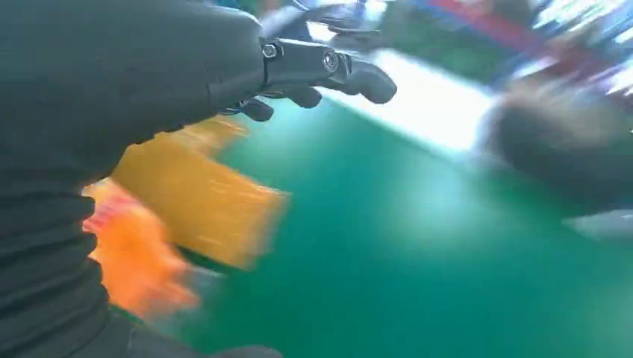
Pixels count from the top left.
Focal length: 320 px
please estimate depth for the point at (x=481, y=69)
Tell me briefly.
The estimated depth of the point at (x=481, y=69) from the camera is 197 cm.
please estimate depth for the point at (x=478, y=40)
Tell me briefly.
The estimated depth of the point at (x=478, y=40) from the camera is 194 cm.
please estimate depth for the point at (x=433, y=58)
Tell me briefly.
The estimated depth of the point at (x=433, y=58) from the camera is 195 cm.
